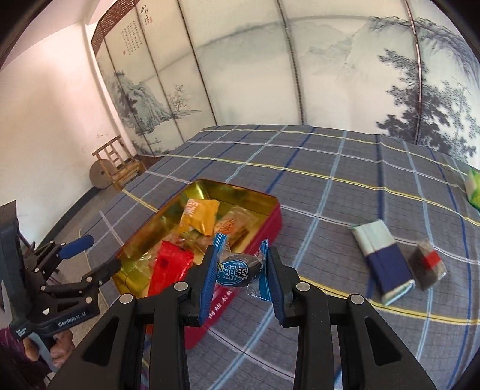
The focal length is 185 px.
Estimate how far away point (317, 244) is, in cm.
23.7
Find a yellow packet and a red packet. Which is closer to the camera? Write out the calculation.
Yellow packet: at (199, 215), depth ≈ 27.0 cm
Red packet: at (168, 264), depth ≈ 21.4 cm
Compare the depths: 21.4 < 27.0
Closer to the camera: red packet
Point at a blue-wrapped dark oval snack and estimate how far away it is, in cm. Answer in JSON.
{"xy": [237, 270], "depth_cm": 10.7}
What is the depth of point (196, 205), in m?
0.277
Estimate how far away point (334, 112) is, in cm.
59.1
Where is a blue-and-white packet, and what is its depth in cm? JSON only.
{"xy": [387, 258], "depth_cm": 17.0}
